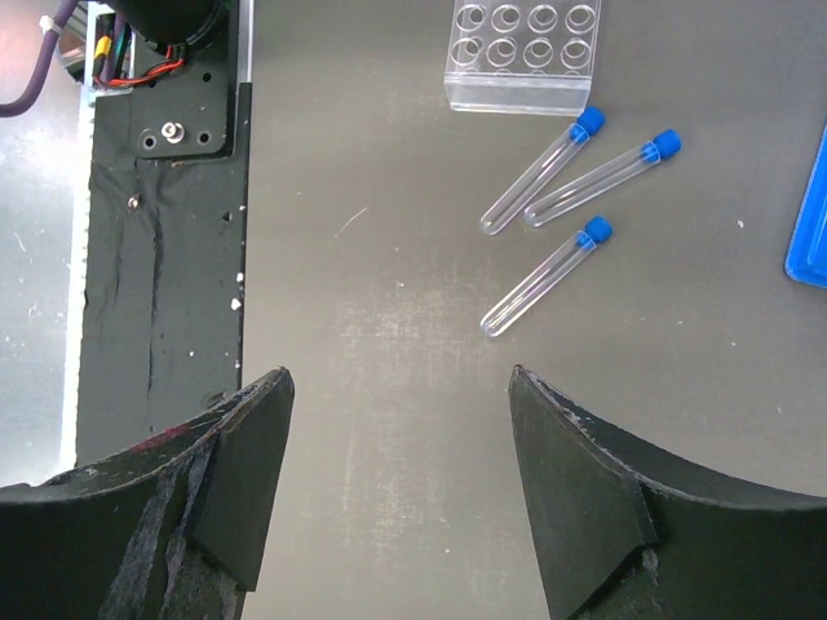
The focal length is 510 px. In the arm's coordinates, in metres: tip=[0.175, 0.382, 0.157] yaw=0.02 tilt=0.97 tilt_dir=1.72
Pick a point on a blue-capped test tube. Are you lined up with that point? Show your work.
Blue-capped test tube: pixel (589, 123)
Going straight down, the gripper lands at: (448, 370)
Error right in the picture ≈ 0.079 m
Error up in the picture ≈ 0.135 m
Picture right, in the arm's axes = (cos(yaw), sin(yaw)) = (cos(0.02), sin(0.02)) = (1.000, 0.020)
Picture up, in the arm's axes = (-sin(yaw), cos(yaw)) = (-0.020, 1.000)
Move = error right · picture right + error up · picture up = 0.079 · (1.000, 0.020) + 0.135 · (-0.020, 1.000) = (0.076, 0.137) m
Target = tip + move = (0.175, 0.382) + (0.076, 0.137) = (0.251, 0.519) m
Length of the move = √(0.076² + 0.137²) = 0.157 m
Lined up (within 0.02 m)? 0.157 ≥ 0.02, so no
